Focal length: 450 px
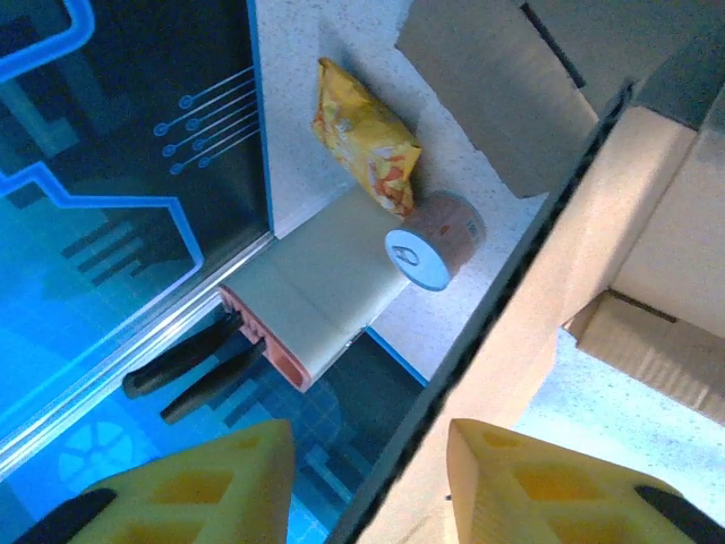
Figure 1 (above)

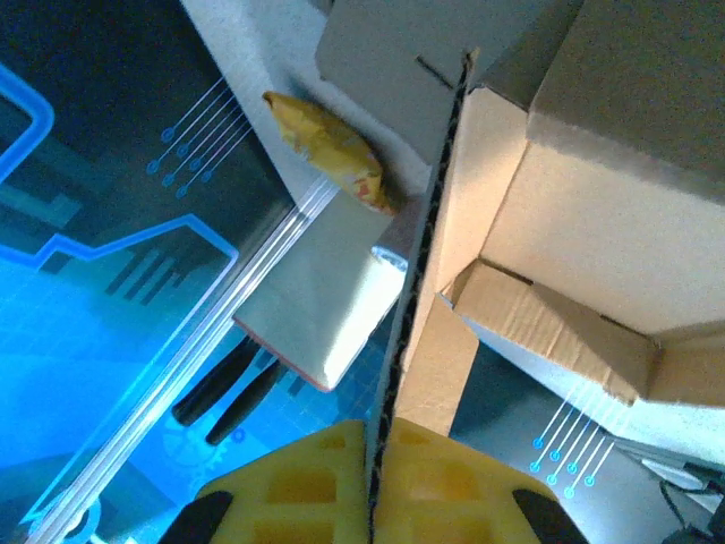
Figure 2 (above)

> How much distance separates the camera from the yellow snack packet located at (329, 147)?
36.6 centimeters.
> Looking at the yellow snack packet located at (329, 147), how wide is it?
4.5 centimeters.
